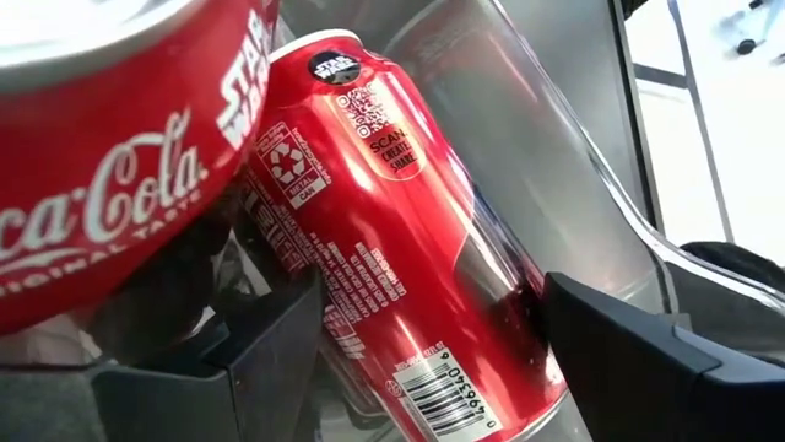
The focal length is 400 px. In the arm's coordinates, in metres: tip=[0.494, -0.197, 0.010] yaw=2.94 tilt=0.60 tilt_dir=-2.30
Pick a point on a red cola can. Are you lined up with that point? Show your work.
Red cola can: pixel (372, 209)
Spot straight below the gripper: (433, 294)
Error right in the picture ≈ -0.020 m
Error up in the picture ≈ 0.020 m
Picture right, in the arm's axes = (cos(yaw), sin(yaw)) = (cos(2.94), sin(2.94)) = (-0.980, 0.200)
Picture up, in the arm's axes = (-sin(yaw), cos(yaw)) = (-0.200, -0.980)
Move = error right × picture right + error up × picture up = -0.020 × (-0.980, 0.200) + 0.020 × (-0.200, -0.980) = (0.016, -0.024) m
New position = tip + move = (0.494, -0.197) + (0.016, -0.024) = (0.510, -0.221) m
Distance to move = √(0.016² + (-0.024)²) = 0.029 m
Lined up (within 0.02 m)? 0.029 ≥ 0.02, so no
